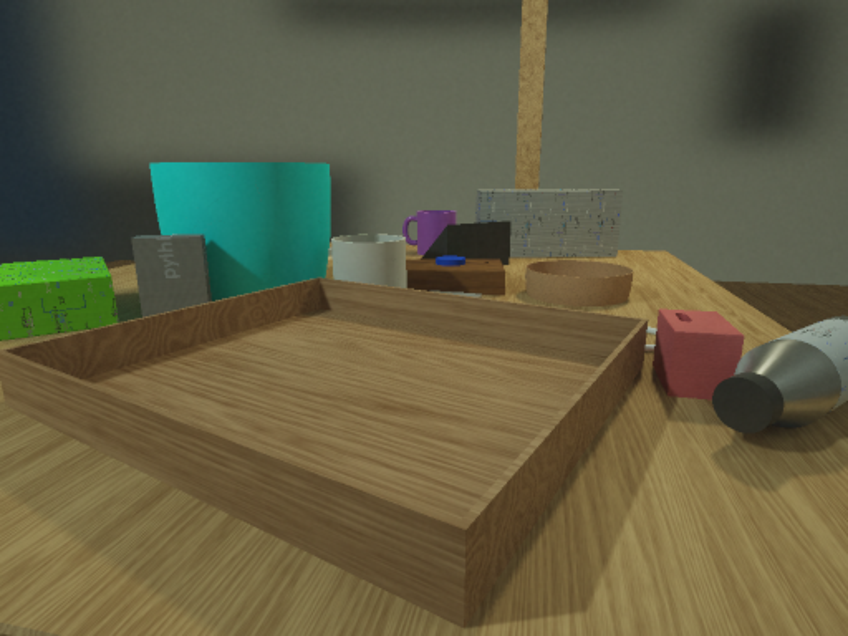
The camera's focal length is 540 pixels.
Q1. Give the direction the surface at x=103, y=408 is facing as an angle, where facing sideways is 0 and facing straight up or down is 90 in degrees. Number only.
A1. 0

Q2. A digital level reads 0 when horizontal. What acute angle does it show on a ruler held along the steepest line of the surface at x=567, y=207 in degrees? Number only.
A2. 90

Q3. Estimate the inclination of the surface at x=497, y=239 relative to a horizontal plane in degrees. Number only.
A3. 90

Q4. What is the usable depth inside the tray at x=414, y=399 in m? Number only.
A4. 0.03

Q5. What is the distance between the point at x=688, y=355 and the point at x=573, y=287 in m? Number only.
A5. 0.25

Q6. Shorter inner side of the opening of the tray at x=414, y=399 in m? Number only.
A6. 0.29

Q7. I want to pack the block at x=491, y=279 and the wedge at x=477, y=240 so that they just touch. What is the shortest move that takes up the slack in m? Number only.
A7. 0.07

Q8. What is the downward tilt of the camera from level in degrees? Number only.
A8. 15

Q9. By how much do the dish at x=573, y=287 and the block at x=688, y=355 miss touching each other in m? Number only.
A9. 0.19

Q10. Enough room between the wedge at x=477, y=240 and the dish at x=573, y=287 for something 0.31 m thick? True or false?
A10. False

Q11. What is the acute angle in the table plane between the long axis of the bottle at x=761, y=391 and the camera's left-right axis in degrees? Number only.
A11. 36

